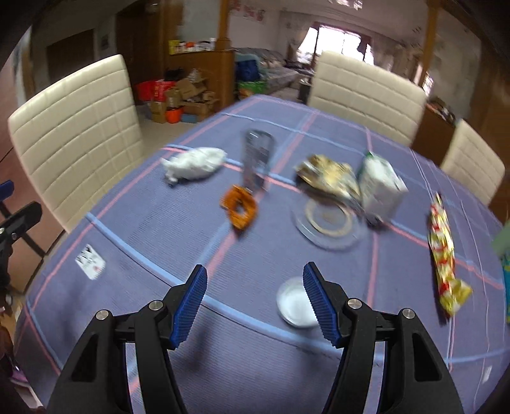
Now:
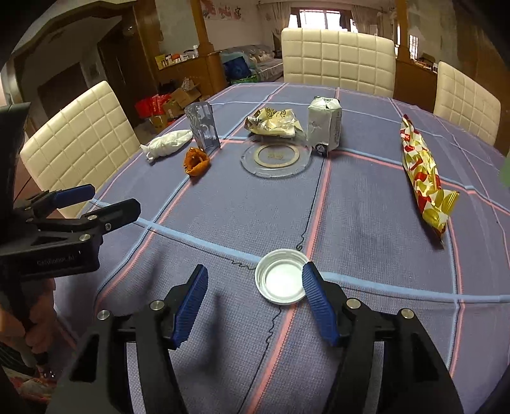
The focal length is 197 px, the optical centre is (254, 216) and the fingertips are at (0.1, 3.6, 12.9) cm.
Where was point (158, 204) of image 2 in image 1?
[193, 259]
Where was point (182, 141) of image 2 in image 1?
[214, 164]
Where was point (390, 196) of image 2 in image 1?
[419, 278]
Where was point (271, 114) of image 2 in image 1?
[330, 166]
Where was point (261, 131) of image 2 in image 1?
[319, 185]
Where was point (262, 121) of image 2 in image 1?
[321, 174]
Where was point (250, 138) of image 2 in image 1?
[299, 184]
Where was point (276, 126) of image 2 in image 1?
[333, 183]
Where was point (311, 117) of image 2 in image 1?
[377, 190]
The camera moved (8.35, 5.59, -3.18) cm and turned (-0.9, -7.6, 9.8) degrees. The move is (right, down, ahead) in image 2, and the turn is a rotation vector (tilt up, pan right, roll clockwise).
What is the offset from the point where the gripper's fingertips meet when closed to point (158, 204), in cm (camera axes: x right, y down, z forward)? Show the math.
In image 1: (193, 259)
Lens distortion: too large to triangulate
Depth by eye ≈ 20.5 cm
Right of the camera ≈ -11.0 cm
Down from the camera ≈ -1.3 cm
From the fingertips = (right, down, depth) - fingertips = (-11.0, -1.3, 20.5) - (0.1, 3.6, 12.9) = (-11.1, -4.9, 7.6) cm
Would the fingertips close on that exact spot? no
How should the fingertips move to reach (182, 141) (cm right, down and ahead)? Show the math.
In image 1: (214, 164)
Lens distortion: too large to triangulate
Depth by eye ≈ 27.3 cm
Right of the camera ≈ -11.2 cm
Down from the camera ≈ -11.7 cm
From the fingertips = (right, down, depth) - fingertips = (-11.2, -11.7, 27.3) - (0.1, 3.6, 12.9) = (-11.3, -15.3, 14.4) cm
Would the fingertips close on that exact spot? no
